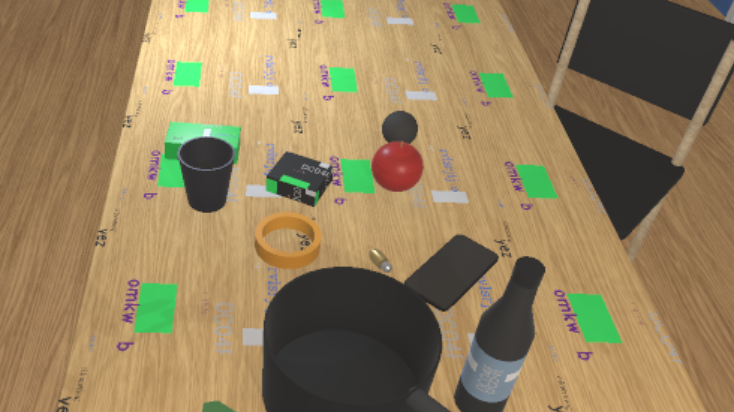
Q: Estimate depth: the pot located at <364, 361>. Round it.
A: Around 97cm
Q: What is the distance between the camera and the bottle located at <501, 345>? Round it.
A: Around 84cm
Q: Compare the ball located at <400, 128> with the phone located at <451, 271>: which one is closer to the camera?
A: The phone
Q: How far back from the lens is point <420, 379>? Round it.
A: Around 94cm
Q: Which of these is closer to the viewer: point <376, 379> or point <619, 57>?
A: Point <376, 379>
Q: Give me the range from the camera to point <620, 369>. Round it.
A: Around 102cm
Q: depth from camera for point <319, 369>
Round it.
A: Around 95cm
